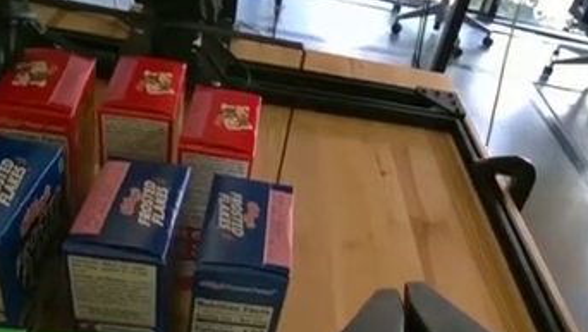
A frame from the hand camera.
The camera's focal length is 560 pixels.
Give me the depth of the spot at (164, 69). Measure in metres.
0.384 metres
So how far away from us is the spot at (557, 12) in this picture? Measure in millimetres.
3911 millimetres
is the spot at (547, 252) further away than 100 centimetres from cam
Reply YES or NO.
YES
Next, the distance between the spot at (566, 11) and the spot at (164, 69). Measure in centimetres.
411.4 centimetres
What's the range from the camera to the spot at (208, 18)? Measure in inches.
25.7 inches
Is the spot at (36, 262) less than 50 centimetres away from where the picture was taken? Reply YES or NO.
YES
